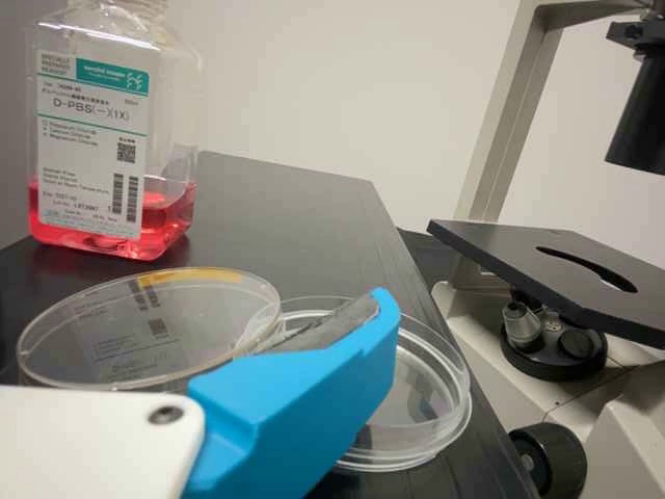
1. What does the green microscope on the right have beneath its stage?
The microscope is off-white and black, not green; lenses are beneath its stage.
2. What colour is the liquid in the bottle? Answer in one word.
Red
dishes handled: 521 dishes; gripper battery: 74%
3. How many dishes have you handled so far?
You have handled 521 dishes so far.
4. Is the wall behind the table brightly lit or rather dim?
Rather dim
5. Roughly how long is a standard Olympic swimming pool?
50 metres
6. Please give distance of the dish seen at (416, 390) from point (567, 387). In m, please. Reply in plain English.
The 3D distance between the dish seen at (416, 390) and point (567, 387) comes to 0.203 meters.
